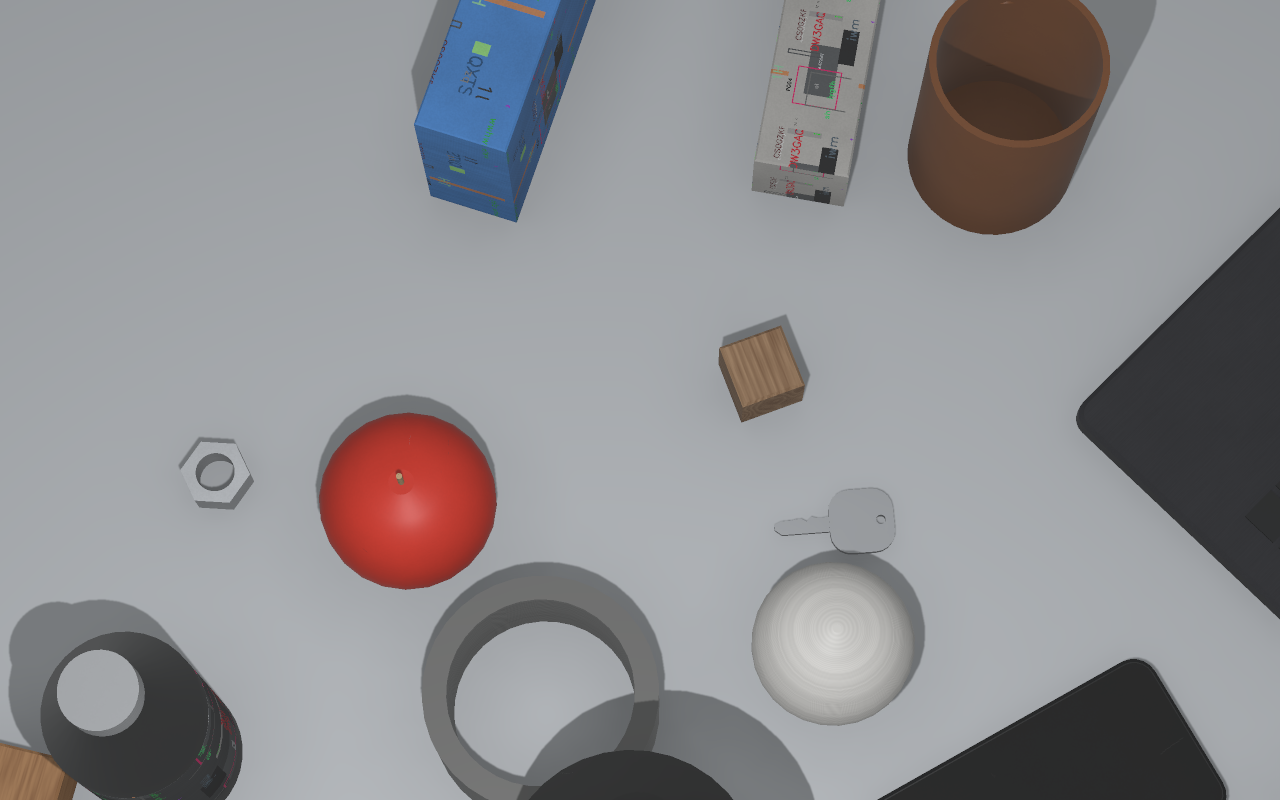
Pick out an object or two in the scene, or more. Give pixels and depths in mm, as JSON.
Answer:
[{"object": "block", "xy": [761, 373], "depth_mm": 1265}, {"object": "nut", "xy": [206, 458], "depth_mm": 1276}]

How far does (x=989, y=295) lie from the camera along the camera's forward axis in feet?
4.272

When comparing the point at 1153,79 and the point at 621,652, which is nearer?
the point at 621,652

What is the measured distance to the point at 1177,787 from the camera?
4.063ft

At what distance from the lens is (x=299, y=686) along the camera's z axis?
1261 mm

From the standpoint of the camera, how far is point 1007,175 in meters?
1.234

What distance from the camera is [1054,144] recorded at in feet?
3.953

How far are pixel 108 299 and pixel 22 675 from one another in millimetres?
167

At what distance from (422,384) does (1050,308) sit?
273 mm

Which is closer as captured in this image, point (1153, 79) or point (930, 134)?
point (930, 134)

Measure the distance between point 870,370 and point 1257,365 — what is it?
16.4 centimetres

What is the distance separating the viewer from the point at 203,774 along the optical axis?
3.883ft

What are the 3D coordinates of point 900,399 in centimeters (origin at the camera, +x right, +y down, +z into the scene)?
(11.2, 0.0, 129.1)

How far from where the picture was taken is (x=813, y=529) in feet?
4.178

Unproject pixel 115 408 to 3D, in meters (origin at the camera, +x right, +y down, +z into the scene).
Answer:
(-0.225, 0.004, 1.293)

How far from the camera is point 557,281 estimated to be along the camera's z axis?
1306 mm

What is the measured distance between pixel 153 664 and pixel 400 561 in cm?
12.7
